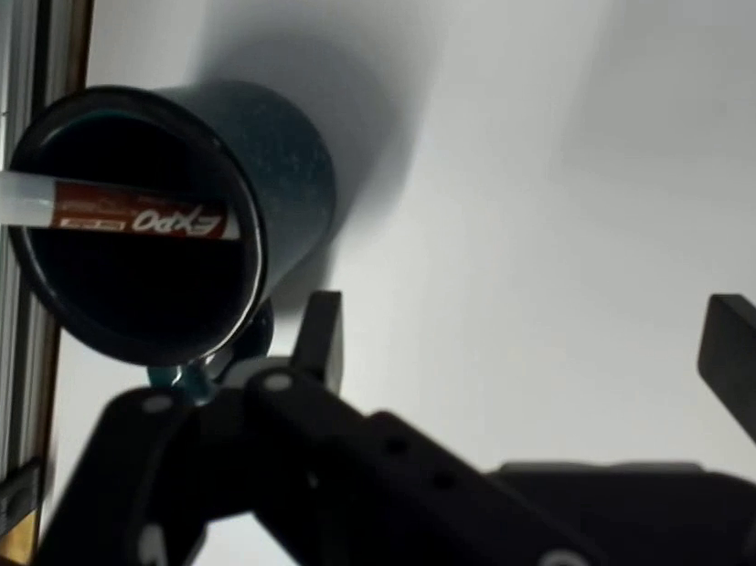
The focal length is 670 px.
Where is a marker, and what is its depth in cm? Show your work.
Pixel: (143, 207)
Edges: (112, 232), (118, 185)
Size in pixels = sqrt((118 - 112)**2 + (232 - 185)**2) = 47 px
Physical size ~ 1.7 cm
Distance from the camera = focal length * physical size / size in pixels = 670 * 1.7 / 47 = 24.2 cm
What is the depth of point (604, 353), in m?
0.30
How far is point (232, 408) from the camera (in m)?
0.11
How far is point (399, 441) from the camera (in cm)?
9.2
